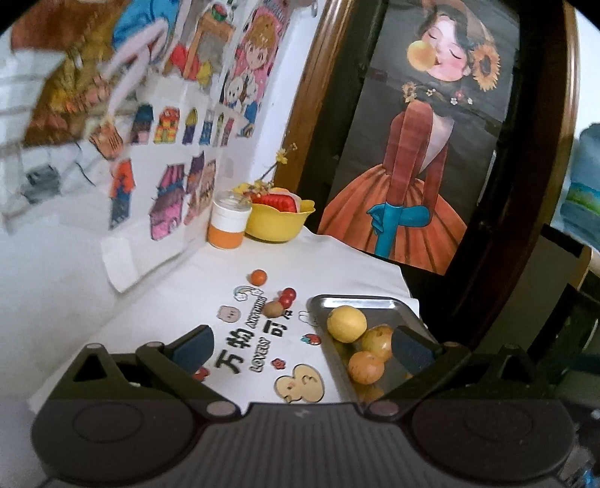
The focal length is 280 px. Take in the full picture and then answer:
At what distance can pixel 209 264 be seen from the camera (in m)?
0.510

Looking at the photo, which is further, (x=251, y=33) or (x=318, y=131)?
(x=318, y=131)

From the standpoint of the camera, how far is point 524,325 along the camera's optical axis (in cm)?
70.3

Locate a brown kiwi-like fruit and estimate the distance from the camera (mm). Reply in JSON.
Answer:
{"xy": [273, 309], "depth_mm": 419}

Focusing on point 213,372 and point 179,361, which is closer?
point 179,361

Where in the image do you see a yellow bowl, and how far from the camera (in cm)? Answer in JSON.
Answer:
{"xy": [279, 222], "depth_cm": 62.8}

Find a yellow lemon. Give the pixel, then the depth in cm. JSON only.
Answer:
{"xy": [346, 324], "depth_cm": 39.0}

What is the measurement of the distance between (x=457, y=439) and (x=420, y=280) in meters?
1.200

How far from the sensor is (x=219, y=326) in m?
0.369

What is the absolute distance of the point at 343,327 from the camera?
39.0cm

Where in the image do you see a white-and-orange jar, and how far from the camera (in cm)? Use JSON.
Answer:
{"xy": [228, 225], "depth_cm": 55.4}

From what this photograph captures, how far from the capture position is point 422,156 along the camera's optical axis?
3.050ft

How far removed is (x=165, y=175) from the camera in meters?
0.334

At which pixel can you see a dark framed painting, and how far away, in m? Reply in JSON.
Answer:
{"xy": [420, 150], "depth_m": 0.921}

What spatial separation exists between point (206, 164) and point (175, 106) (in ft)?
0.553

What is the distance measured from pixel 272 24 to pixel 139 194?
48.6cm

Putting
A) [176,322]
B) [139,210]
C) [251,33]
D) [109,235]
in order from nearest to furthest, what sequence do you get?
[109,235], [139,210], [176,322], [251,33]

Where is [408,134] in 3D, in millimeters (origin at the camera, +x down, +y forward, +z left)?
(-466, 902, -392)

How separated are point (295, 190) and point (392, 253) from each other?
0.515 metres

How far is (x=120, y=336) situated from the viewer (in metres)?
0.280

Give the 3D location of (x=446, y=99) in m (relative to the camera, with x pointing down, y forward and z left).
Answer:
(-0.618, 0.827, -0.552)

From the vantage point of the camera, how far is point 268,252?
628 mm

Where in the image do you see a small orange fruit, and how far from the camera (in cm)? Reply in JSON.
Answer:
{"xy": [258, 277], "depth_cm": 48.7}
